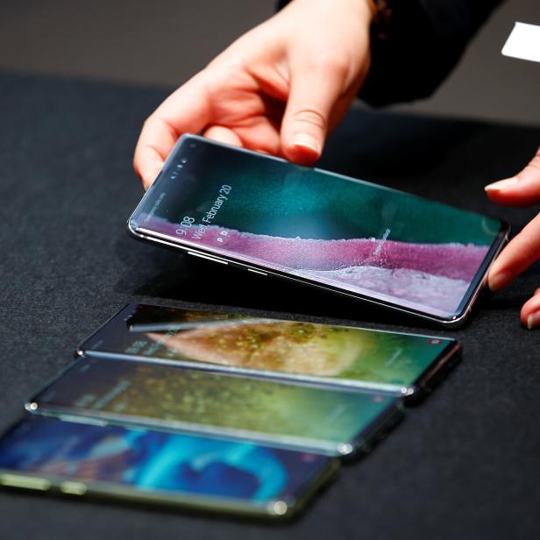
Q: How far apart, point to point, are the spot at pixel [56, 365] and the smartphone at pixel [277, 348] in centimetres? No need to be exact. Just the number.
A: 9
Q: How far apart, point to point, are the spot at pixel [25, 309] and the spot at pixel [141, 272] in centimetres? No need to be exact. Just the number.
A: 6
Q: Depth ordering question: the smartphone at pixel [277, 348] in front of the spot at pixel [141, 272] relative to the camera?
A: Yep
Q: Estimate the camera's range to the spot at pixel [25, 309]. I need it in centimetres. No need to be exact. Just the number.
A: 55
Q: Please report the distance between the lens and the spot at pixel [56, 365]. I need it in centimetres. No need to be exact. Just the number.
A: 50
